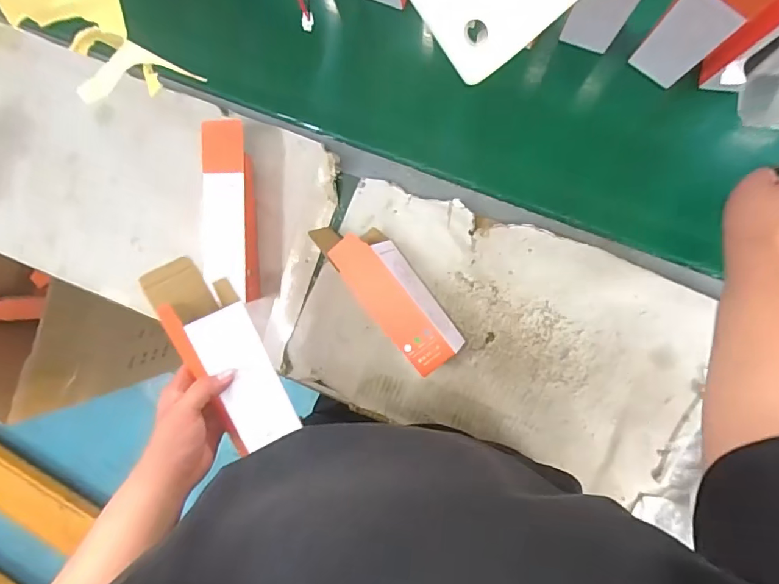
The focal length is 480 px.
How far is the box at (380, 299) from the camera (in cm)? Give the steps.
Opposite edges: (326, 227), (433, 371)
Real span: about 23.6 cm
Span in the image = sqrt((433 - 326)^2 + (371 - 227)^2) = 179 px
Distance from the camera = focal length * real span / span in the image = 480 * 23.6 / 179 = 63.3 cm
